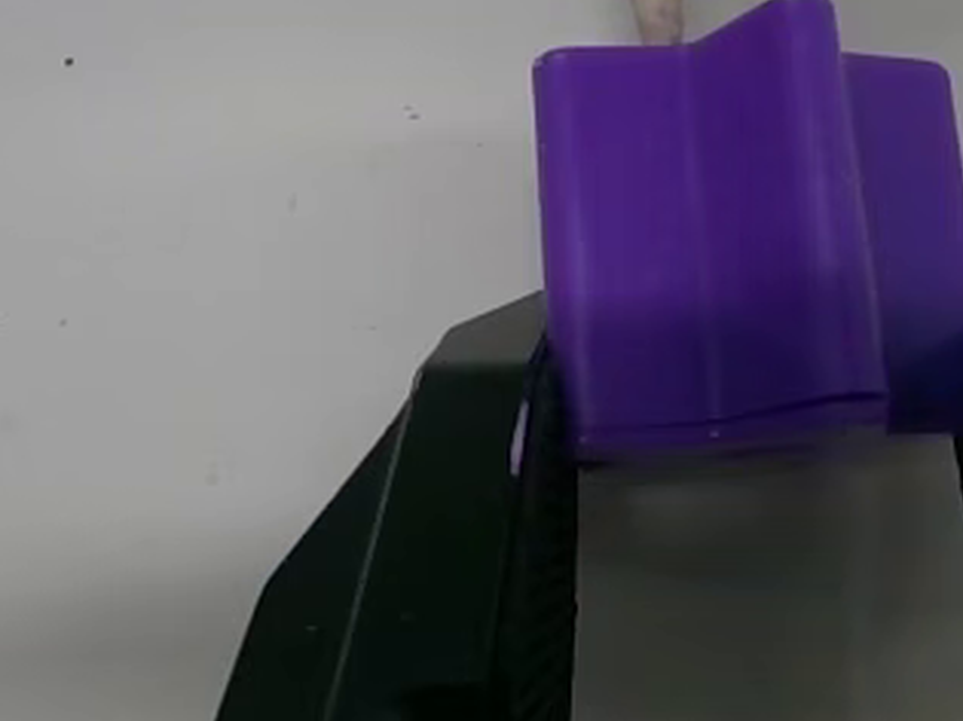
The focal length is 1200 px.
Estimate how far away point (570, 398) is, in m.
0.080
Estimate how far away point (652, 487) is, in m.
0.099
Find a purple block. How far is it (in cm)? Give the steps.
Location: (756, 218)
Opposite edges: (743, 21), (773, 441)
Apparent size = √((773 - 743)² + (441 - 21)²) = 421 px
True size ≈ 2.9 cm
Distance = focal length · true size / apparent size = 1200 · 2.9 / 421 = 8.3 cm
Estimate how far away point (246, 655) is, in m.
0.061
